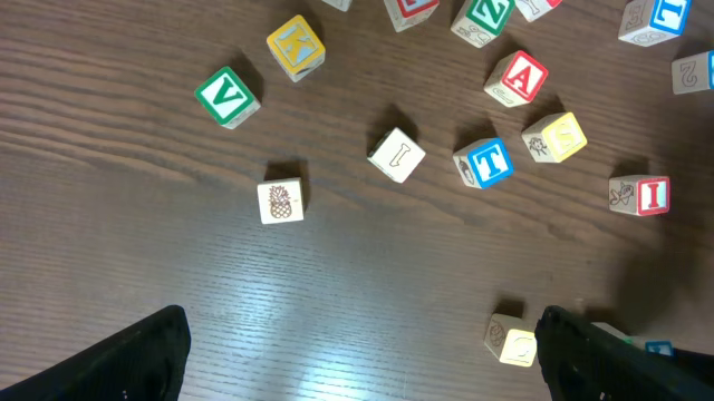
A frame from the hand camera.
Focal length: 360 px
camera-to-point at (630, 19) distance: 29.8 centimeters
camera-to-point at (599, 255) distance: 33.1 centimeters
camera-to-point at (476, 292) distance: 32.2 centimeters
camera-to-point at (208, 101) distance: 24.7 centimeters
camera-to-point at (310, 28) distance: 25.1 centimeters
